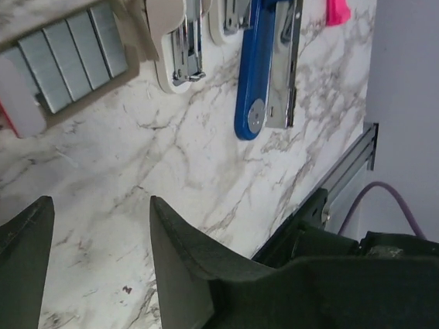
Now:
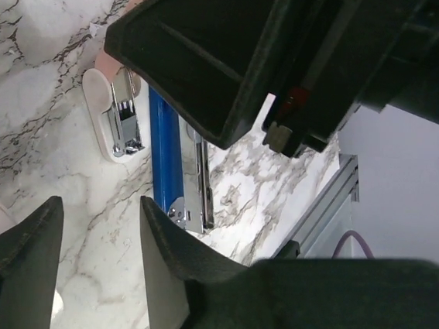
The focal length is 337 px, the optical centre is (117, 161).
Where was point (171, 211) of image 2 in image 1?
[250, 113]
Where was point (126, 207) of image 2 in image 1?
[217, 95]
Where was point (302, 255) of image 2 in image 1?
[328, 203]
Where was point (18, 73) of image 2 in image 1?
out of view
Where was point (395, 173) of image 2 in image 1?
[413, 141]
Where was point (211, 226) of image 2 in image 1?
[292, 124]
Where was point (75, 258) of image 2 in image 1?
[176, 127]
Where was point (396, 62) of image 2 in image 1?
out of view
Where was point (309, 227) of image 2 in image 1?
[334, 180]
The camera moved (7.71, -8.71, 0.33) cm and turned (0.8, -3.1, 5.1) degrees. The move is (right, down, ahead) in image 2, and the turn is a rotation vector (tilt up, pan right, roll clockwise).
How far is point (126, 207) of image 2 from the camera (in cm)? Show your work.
Match in image 1: (217, 95)
Lens distortion: small
Without the rotation = (217, 95) rotated by (-0.8, 3.1, -5.1) degrees = (231, 89)
Disparity in y = 89 - 207 = -118 px
Pixels from centre = 89 - 161 = -72 px
Depth = (focal length * move down - pixels from centre * move ahead) / disparity = (337 * (-8.71) - (-72) * 0.33) / (-118) = (-2935.27 - (-23.76)) / (-118) = -2911.51 / (-118) = 24.7 cm
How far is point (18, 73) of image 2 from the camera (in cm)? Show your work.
Match in image 1: out of view, so can't triangulate
Depth by eye ~ 18.1 cm
